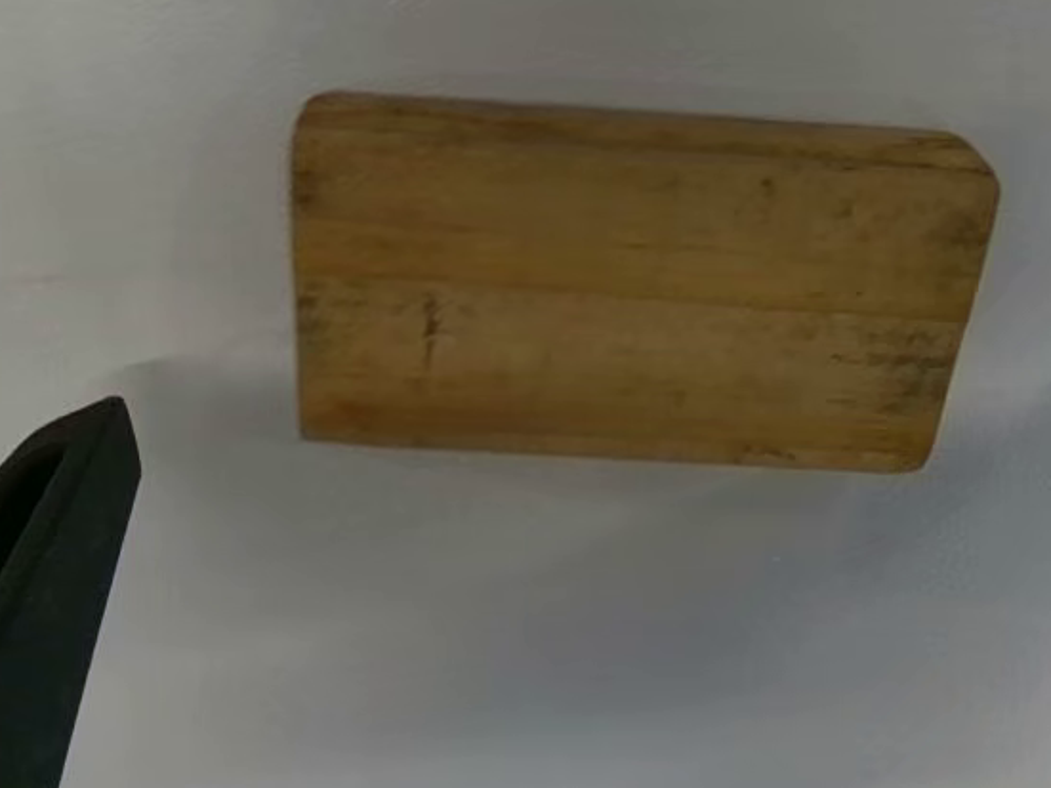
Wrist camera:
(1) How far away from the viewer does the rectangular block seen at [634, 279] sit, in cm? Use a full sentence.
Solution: The rectangular block seen at [634, 279] is at a depth of 11.2 cm.
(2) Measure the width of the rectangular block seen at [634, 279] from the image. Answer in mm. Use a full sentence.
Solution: From the image, the width of the rectangular block seen at [634, 279] is estimated at 33 mm.
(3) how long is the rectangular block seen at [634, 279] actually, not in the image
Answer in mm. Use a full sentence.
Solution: The object referred to as the rectangular block seen at [634, 279] is roughly 62 mm long.
